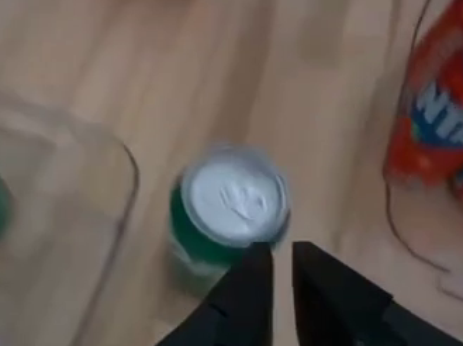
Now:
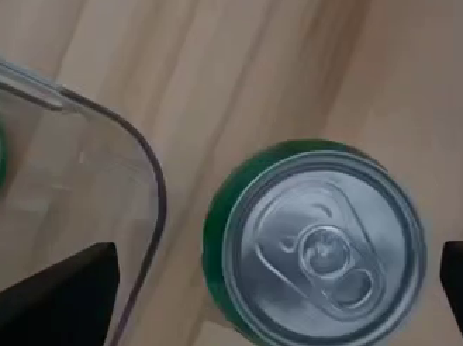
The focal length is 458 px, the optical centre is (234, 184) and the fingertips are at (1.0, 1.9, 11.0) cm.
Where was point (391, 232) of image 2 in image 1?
[271, 190]
